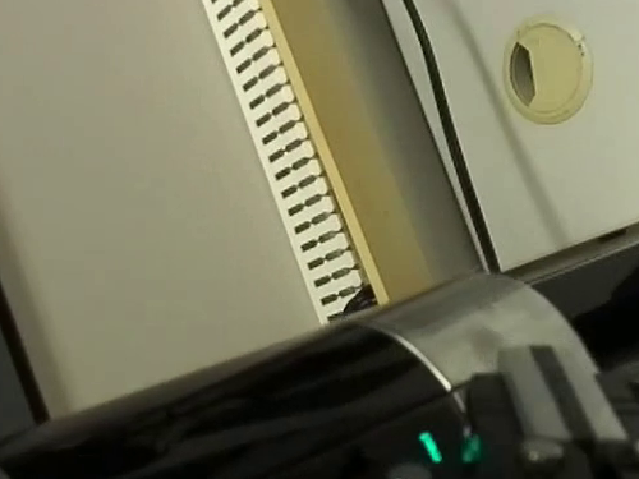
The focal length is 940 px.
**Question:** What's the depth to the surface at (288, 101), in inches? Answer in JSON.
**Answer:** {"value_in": 24.4}

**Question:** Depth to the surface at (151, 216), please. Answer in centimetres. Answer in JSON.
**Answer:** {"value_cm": 60.4}

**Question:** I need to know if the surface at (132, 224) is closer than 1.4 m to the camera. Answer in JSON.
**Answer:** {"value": true}

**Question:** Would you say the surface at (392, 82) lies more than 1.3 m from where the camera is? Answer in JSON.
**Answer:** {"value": false}

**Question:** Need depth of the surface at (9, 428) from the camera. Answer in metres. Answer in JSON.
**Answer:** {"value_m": 0.526}

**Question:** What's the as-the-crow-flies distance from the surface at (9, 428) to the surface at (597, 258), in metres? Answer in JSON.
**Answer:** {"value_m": 0.344}

